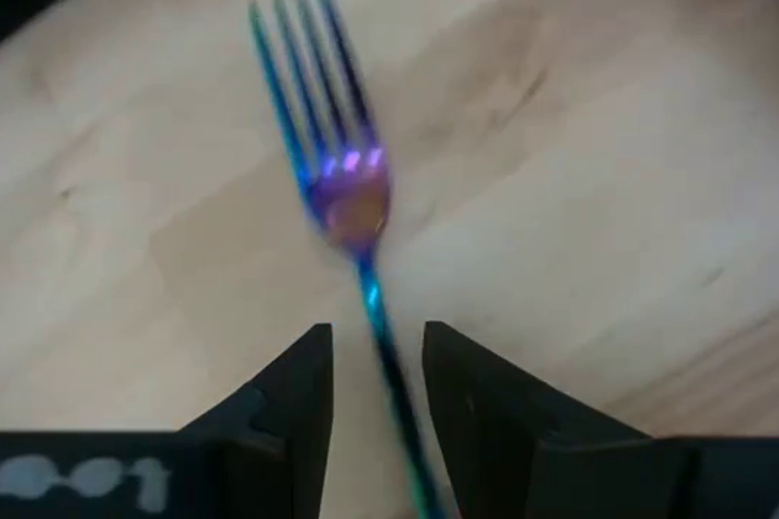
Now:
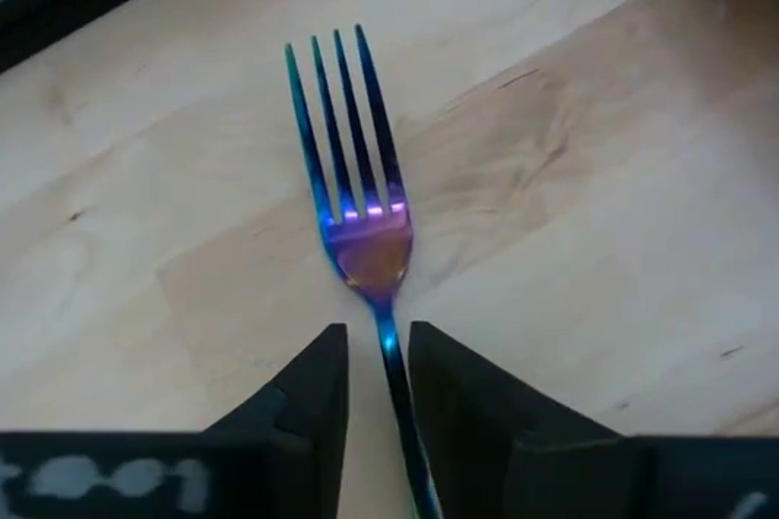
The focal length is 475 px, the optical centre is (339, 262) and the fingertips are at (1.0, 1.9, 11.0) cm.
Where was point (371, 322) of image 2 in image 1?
[355, 281]
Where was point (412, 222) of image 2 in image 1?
[389, 172]
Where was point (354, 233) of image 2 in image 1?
[332, 188]
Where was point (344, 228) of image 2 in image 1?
[321, 185]
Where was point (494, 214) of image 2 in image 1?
[473, 153]
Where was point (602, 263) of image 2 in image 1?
[584, 197]
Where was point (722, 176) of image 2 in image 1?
[705, 96]
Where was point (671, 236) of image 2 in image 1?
[653, 163]
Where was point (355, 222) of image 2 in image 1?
[332, 179]
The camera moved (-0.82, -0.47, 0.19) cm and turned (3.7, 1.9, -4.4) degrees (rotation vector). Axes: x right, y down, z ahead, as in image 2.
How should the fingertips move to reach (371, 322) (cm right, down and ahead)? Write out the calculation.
In image 1: (355, 281)
Lens distortion: small
With the camera's turn undone = (355, 281) rotated by (-3.7, -1.9, 4.4) degrees = (337, 312)
Parallax in x = 337 − 371 = -34 px
Pixels from centre = 337 − 339 = -2 px
Depth = (focal length × move right − pixels from centre × move ahead) ÷ parallax = (475 × (-0.82) − (-2) × 0.19) ÷ (-34) = (-389.5 − (-0.38)) ÷ (-34) = -389.12 ÷ (-34) = 11.4 cm
Right of the camera = (x − centre x) × depth ÷ focal length = (371 − 339) × 11.4 ÷ 475 = 0.8 cm
Down from the camera = (y − centre y) × depth ÷ focal length = (322 − 262) × 11.4 ÷ 475 = 1.4 cm
From the fingertips = (right, down, depth) − fingertips = (0.8, 1.4, 11.4) − (1.0, 1.9, 11.0) = (-0.2, -0.5, 0.4) cm
Would the fingertips close on that exact spot? maybe
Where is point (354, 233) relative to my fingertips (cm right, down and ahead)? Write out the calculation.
In image 1: (332, 188)
Lens distortion: small
With the camera's turn undone = (332, 188) rotated by (-3.7, -1.9, 4.4) degrees = (321, 218)
Parallax in x = 321 − 354 = -33 px
Pixels from centre = 321 − 339 = -18 px
Depth = (focal length × move right − pixels from centre × move ahead) ÷ parallax = (475 × (-0.82) − (-18) × 0.19) ÷ (-33) = (-389.5 − (-3.42)) ÷ (-33) = -386.08 ÷ (-33) = 11.7 cm
Right of the camera = (x − centre x) × depth ÷ focal length = (354 − 339) × 11.7 ÷ 475 = 0.4 cm
Down from the camera = (y − centre y) × depth ÷ focal length = (233 − 262) × 11.7 ÷ 475 = -0.7 cm
From the fingertips = (right, down, depth) − fingertips = (0.4, -0.7, 11.7) − (1.0, 1.9, 11.0) = (-0.6, -2.6, 0.7) cm
Would the fingertips close on that exact spot? no
